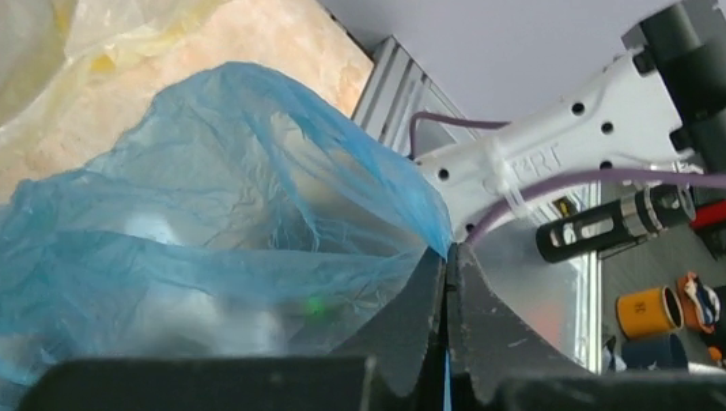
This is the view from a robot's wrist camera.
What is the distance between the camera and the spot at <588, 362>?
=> Somewhere near 89.8 cm.
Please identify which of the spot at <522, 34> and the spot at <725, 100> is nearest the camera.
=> The closer one is the spot at <725, 100>.
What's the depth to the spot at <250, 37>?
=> Estimated at 63.2 cm.
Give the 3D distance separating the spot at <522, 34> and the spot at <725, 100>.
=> Looks like 47.1 cm.
